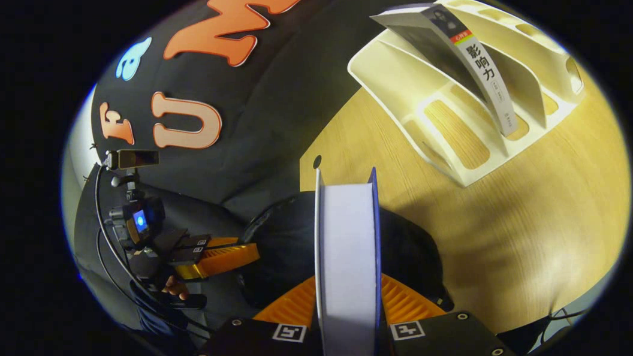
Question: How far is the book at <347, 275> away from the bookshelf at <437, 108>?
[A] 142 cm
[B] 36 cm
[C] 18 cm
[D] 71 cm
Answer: [B] 36 cm

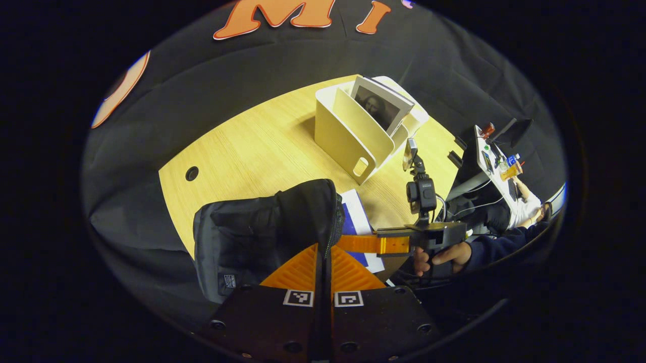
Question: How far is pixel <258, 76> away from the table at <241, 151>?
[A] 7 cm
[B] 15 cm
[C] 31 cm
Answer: [C] 31 cm

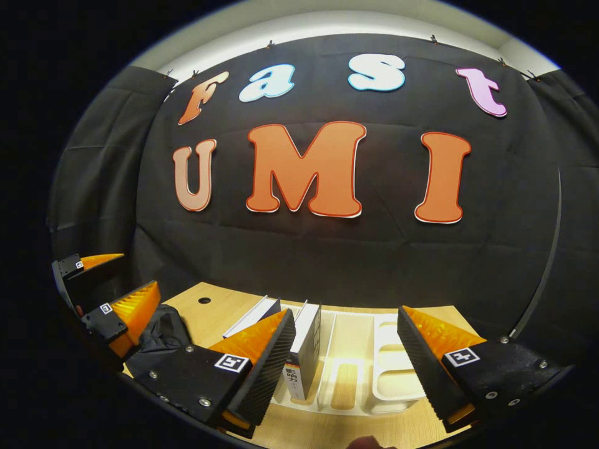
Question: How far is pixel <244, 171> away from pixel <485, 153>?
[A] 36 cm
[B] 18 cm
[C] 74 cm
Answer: [C] 74 cm

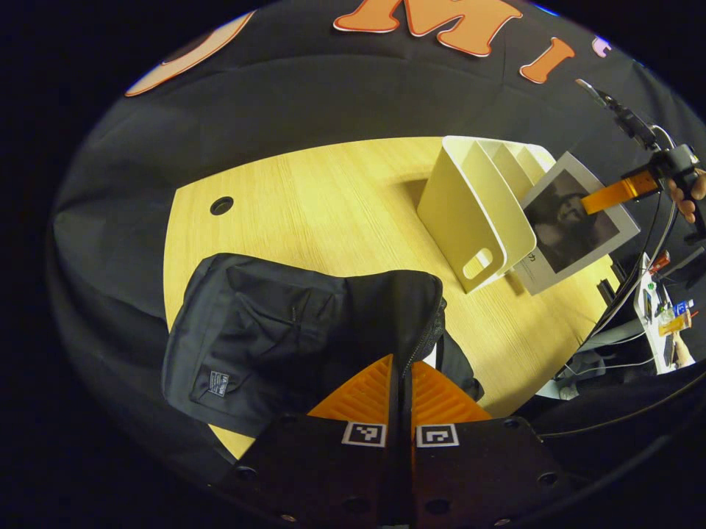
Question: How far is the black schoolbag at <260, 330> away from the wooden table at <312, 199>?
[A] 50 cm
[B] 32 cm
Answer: [B] 32 cm

